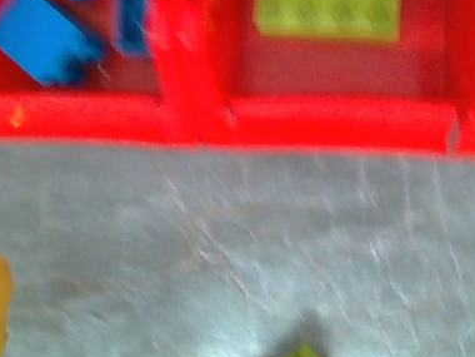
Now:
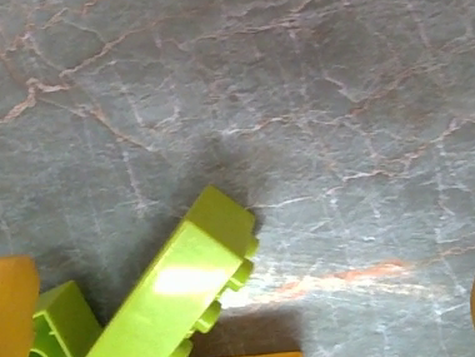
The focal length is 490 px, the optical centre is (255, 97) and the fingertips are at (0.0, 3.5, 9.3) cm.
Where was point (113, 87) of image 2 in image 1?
[252, 265]
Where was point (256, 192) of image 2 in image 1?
[333, 351]
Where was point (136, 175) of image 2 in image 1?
[255, 325]
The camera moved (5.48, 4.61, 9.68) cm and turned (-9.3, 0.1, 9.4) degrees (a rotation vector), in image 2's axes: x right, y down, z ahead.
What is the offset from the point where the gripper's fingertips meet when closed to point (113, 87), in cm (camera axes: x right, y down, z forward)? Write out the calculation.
In image 1: (252, 265)
Lens distortion: small
Without the rotation = (252, 265) rotated by (9.3, -0.1, -9.4) degrees = (271, 179)
Shift in x = 271 - 113 = 158 px
Pixels from centre = 271 - 255 = 16 px
Depth = (focal length * move right - pixels from centre * move ahead) / shift = (490 * 5.48 - 16 * 9.68) / 158 = (2685.2 - 154.88) / 158 = 2530.32 / 158 = 16.0 cm
Right of the camera = (x - centre x) * depth / focal length = (113 - 255) * 16.0 / 490 = -4.6 cm
Down from the camera = (y - centre y) * depth / focal length = (87 - 97) * 16.0 / 490 = -0.3 cm
Offset = (right, down, depth) - fingertips = (-4.6, -0.3, 16.0) - (0.0, 3.5, 9.3) = (-4.6, -3.8, 6.7) cm
If I closed now, would that point be between the fingertips? no
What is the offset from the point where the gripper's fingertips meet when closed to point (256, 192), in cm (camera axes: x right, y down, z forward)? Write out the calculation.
In image 1: (333, 351)
Lens distortion: small
Without the rotation = (333, 351) rotated by (9.3, -0.1, -9.4) degrees = (359, 243)
Shift in x = 359 - 256 = 103 px
Pixels from centre = 359 - 255 = 104 px
Depth = (focal length * move right - pixels from centre * move ahead) / shift = (490 * 5.48 - 104 * 9.68) / 103 = (2685.2 - 1006.72) / 103 = 1678.48 / 103 = 16.3 cm
Right of the camera = (x - centre x) * depth / focal length = (256 - 255) * 16.3 / 490 = 0.0 cm
Down from the camera = (y - centre y) * depth / focal length = (192 - 97) * 16.3 / 490 = 3.2 cm
Offset = (right, down, depth) - fingertips = (0.0, 3.2, 16.3) - (0.0, 3.5, 9.3) = (0.0, -0.3, 7.0) cm
If I closed now, would that point be between the fingertips? no
